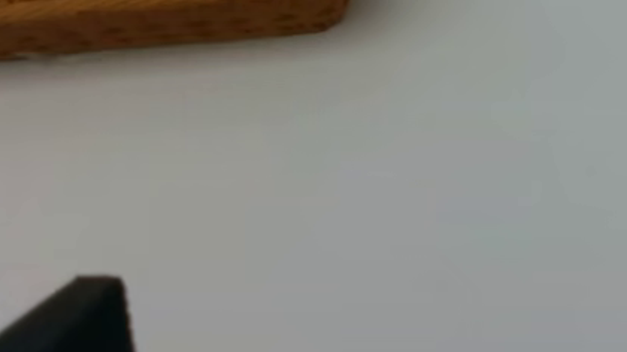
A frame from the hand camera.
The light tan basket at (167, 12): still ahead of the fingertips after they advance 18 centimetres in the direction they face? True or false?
True.

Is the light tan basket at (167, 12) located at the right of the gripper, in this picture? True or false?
False.

